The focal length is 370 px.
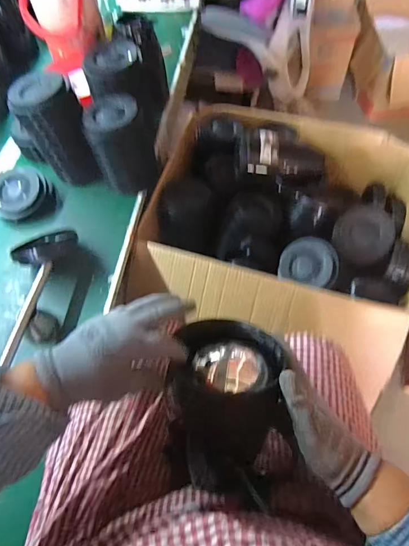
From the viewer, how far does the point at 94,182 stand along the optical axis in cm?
85.0

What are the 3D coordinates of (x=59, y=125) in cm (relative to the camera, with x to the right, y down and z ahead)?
(-29.5, -30.1, 74.3)

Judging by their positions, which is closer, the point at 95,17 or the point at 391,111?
the point at 95,17

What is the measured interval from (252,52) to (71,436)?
1.387 meters

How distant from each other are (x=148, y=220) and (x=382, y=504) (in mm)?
691

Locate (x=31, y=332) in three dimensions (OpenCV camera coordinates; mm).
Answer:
(-299, 103, 634)

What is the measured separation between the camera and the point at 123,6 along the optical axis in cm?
123.2

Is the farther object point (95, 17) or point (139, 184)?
point (95, 17)

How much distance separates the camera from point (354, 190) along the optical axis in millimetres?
1058

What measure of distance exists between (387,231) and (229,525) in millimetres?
664

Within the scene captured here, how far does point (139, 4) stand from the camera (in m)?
1.245

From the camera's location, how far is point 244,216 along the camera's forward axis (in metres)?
0.827

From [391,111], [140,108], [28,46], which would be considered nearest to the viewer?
[140,108]

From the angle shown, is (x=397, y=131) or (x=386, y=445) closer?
(x=386, y=445)

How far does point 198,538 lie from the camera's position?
280 mm

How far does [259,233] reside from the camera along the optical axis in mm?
829

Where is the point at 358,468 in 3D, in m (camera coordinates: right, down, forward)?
(0.143, 0.181, 0.339)

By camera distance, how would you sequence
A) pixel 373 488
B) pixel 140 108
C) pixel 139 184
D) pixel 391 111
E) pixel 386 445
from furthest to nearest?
pixel 391 111 > pixel 386 445 > pixel 139 184 > pixel 140 108 > pixel 373 488

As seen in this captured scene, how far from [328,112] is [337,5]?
0.537m

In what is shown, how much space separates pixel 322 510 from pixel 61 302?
527 mm

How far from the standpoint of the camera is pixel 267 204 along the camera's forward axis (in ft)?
2.711

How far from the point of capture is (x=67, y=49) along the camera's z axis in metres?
0.925

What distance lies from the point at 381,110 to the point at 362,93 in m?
0.222
